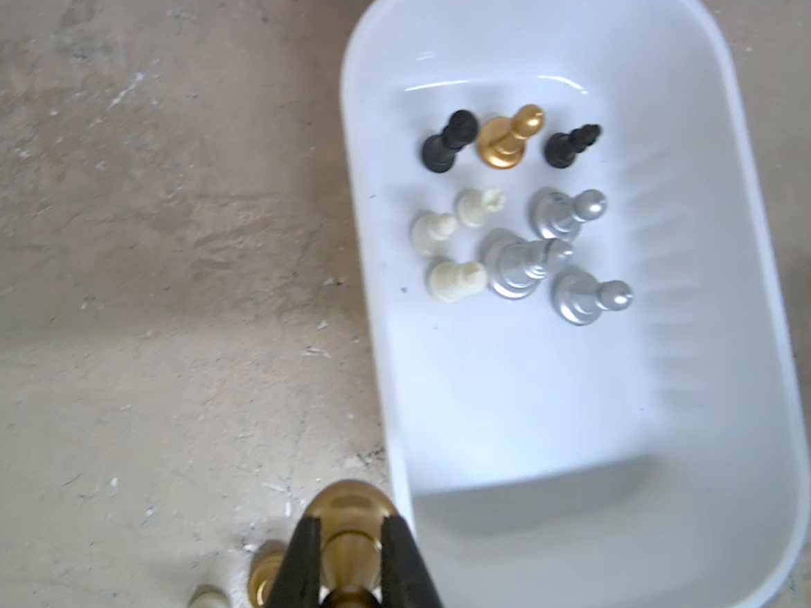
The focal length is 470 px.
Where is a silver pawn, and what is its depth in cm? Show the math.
Location: (561, 211)
Opposite edges: (530, 214), (602, 215)
Apparent size = √((602 − 530)² + (215 − 214)²) = 72 px
Physical size ≈ 3.6 cm
Distance from the camera = focal length × physical size ÷ apparent size = 470 × 3.6 ÷ 72 = 23.5 cm
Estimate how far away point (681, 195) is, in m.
0.216
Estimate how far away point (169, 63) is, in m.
0.231
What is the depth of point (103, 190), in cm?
22.2
